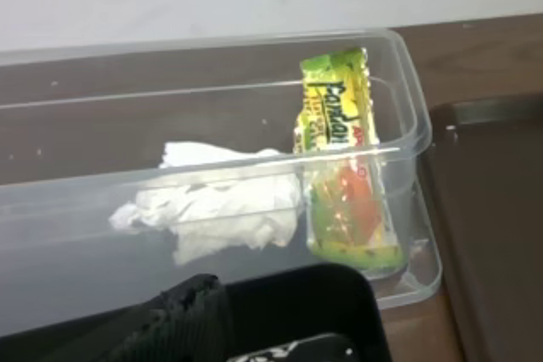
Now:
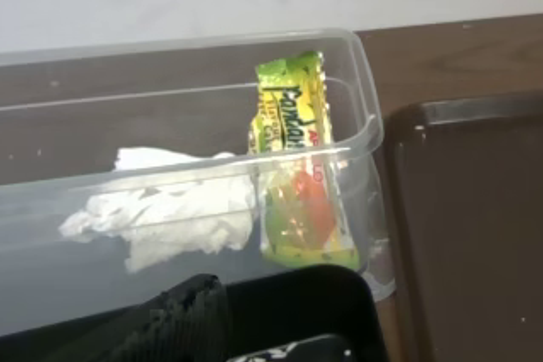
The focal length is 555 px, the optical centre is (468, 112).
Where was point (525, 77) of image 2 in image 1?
[525, 77]
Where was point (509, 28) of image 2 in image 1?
[509, 28]
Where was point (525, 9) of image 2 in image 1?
[524, 9]
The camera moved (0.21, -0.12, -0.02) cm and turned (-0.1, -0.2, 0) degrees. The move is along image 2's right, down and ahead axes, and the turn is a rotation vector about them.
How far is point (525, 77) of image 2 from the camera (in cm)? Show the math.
Match in image 1: (525, 77)
Lens distortion: small
Without the rotation = (525, 77) rotated by (0.1, 0.2, 0) degrees = (527, 76)
Parallax in x = 527 - 525 = 2 px, too small to triangulate
Depth by eye: about 52.3 cm
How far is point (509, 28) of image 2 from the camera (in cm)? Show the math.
Match in image 1: (509, 28)
Lens distortion: small
Without the rotation = (509, 28) rotated by (0.1, 0.2, 0) degrees = (511, 27)
Parallax in x = 511 - 509 = 2 px, too small to triangulate
Depth by eye: about 61.9 cm
